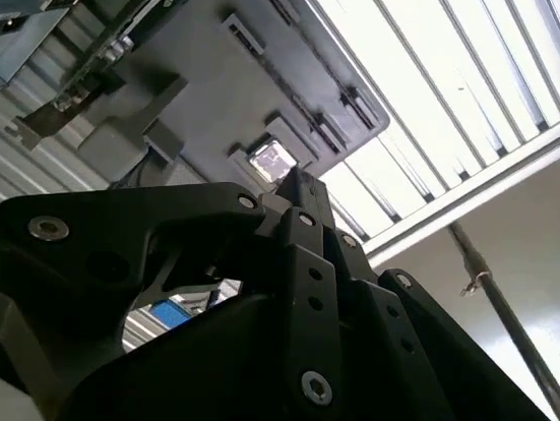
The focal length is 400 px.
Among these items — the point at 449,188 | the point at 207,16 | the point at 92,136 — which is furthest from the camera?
the point at 449,188

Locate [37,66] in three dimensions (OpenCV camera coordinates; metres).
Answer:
(-0.210, -0.125, 0.347)

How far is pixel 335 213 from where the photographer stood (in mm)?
420

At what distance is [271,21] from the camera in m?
0.313

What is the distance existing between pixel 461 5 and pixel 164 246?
32.5cm

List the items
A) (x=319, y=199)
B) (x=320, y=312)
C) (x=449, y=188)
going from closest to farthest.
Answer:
(x=320, y=312) < (x=319, y=199) < (x=449, y=188)

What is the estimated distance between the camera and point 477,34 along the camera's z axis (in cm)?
32.0

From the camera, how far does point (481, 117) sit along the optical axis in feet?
1.177

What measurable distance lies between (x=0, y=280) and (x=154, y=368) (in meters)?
0.031

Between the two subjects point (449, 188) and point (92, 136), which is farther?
point (449, 188)

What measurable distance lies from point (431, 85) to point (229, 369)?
339mm

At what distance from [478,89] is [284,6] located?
0.185 meters

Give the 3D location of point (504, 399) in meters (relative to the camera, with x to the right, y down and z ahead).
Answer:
(0.046, 0.039, 0.082)

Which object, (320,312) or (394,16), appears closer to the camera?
(320,312)

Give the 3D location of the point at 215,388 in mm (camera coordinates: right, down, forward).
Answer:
(-10, 28, 64)

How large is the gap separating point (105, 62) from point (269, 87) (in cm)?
13.1

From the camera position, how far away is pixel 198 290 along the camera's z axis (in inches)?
4.10

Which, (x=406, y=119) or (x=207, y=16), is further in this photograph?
(x=406, y=119)

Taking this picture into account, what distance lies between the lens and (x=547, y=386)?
43.9 cm

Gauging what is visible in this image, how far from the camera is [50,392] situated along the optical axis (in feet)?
0.204

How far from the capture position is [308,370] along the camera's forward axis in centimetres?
6.4

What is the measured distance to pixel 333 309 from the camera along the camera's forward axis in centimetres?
8.3

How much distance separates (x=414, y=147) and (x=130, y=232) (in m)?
0.341
